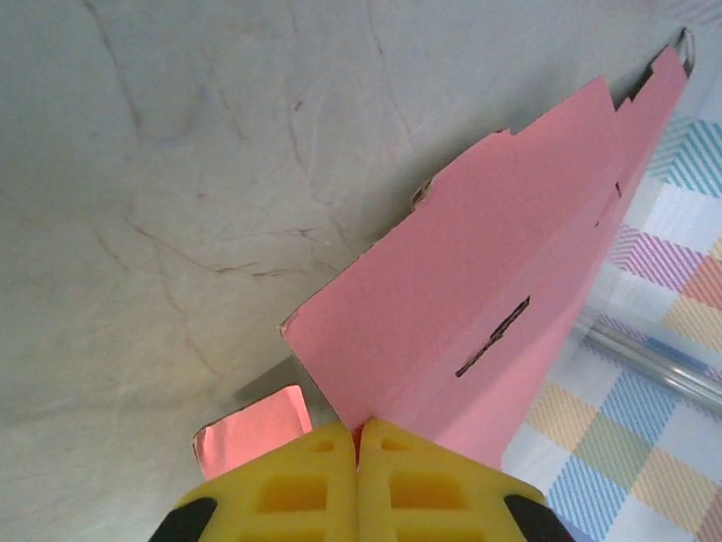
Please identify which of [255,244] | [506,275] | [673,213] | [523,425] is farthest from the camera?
[523,425]

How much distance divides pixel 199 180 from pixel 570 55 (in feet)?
0.443

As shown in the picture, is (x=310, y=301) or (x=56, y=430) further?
(x=310, y=301)

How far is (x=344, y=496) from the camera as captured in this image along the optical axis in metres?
0.063

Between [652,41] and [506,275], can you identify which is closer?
[506,275]

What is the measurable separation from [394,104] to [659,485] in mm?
807

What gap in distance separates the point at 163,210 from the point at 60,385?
0.095 ft

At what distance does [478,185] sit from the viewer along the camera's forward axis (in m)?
0.121

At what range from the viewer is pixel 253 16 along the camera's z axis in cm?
6.0

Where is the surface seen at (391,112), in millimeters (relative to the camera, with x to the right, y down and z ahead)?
(6, -32, 92)

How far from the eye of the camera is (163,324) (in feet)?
0.239

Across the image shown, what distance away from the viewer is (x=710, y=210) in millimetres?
535

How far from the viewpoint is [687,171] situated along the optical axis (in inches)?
20.54

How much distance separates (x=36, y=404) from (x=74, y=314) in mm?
14

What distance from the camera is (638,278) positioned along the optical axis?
0.678 meters

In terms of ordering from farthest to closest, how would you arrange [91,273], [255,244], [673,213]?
[673,213] → [255,244] → [91,273]

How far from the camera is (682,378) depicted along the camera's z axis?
0.735 metres

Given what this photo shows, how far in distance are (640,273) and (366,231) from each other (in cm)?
69.4

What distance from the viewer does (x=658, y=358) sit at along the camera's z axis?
75.4 cm

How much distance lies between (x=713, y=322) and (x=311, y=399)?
0.726 meters

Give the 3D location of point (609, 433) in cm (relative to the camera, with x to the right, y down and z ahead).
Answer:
(39.4, 25.9, 72.8)

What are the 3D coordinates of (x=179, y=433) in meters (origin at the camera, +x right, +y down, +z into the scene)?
(-0.036, 0.032, 0.089)

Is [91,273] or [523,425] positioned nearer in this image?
[91,273]
